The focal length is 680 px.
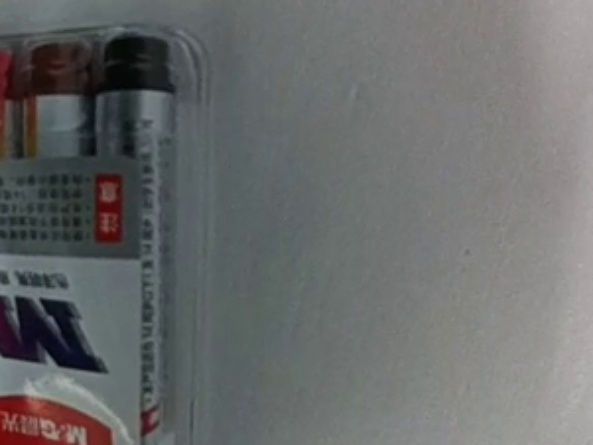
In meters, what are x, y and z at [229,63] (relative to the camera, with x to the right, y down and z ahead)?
(-0.009, -0.023, 0.095)

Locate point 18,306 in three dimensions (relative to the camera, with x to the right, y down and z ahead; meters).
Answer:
(-0.036, 0.011, 0.084)

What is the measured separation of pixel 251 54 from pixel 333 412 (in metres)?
0.05

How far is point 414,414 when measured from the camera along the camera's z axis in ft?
0.31

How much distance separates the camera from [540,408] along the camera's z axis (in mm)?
94

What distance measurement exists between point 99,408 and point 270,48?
2.16 inches

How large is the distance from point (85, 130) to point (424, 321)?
0.176ft

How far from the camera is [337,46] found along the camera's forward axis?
93 mm

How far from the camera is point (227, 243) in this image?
9.6 centimetres

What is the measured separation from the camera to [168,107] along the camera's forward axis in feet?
0.29

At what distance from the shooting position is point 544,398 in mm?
94

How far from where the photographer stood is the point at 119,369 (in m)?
0.08

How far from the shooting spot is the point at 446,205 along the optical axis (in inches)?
3.68

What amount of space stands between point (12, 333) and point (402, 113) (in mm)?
61

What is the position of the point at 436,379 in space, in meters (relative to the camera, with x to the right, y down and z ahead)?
(0.021, 0.022, 0.095)

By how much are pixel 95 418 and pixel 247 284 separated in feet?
0.09

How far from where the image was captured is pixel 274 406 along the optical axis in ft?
0.32

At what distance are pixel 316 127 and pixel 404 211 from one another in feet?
0.06
